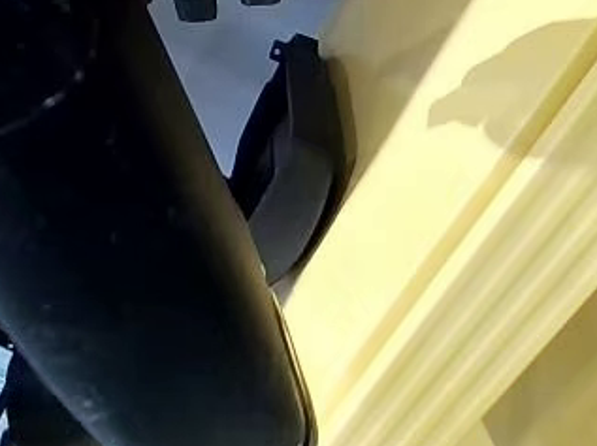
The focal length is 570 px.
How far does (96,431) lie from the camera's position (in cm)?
7.4

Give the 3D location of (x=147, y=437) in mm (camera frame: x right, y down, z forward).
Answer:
(-20, 28, 76)

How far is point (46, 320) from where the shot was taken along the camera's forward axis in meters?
0.060

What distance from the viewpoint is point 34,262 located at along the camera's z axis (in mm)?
55

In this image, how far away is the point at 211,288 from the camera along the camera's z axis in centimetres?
6.6

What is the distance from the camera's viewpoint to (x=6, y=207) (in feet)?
0.163

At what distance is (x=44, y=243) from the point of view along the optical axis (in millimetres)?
54

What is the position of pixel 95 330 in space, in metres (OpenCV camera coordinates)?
(-0.023, 0.012, 0.063)

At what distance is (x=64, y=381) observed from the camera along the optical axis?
67 mm

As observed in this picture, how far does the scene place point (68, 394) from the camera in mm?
69

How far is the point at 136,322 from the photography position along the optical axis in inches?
2.52
